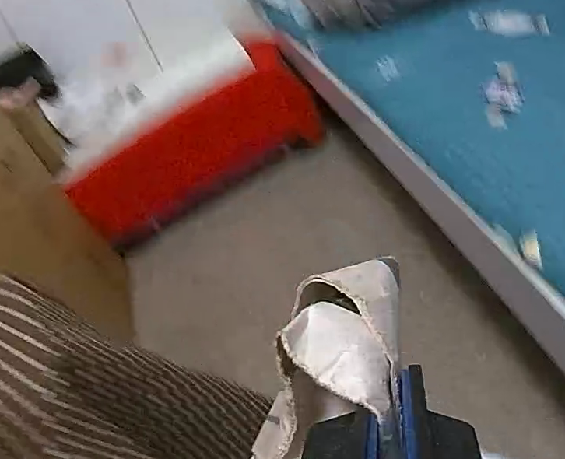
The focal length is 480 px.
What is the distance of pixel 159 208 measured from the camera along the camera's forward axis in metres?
1.499

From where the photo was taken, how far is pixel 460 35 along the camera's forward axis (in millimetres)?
899

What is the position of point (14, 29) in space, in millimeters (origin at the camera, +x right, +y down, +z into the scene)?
(-949, -673, 1350)

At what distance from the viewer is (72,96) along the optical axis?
138.0 cm

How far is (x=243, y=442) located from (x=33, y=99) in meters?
1.351

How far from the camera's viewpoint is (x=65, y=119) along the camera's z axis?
137.8 centimetres

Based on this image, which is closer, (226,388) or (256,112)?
(226,388)

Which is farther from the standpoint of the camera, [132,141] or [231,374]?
[132,141]

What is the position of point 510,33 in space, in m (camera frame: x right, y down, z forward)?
(0.439, -0.409, 0.838)

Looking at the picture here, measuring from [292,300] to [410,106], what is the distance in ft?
1.907

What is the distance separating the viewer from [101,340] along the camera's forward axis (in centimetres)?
31.5

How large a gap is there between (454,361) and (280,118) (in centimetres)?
90.0

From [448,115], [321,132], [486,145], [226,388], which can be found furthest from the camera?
[321,132]

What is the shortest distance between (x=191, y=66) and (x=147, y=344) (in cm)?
87.3

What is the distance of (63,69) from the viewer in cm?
149.5

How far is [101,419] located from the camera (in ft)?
0.812

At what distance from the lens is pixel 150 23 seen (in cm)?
150.5

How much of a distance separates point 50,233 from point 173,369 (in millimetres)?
971

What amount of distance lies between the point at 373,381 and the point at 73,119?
150.5cm

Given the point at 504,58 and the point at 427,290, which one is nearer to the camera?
the point at 504,58

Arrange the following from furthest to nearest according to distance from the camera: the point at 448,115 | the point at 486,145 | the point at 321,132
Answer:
the point at 321,132 > the point at 448,115 > the point at 486,145

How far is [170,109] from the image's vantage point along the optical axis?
1.372 m

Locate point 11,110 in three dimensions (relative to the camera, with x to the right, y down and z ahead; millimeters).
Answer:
(-804, -346, 1205)
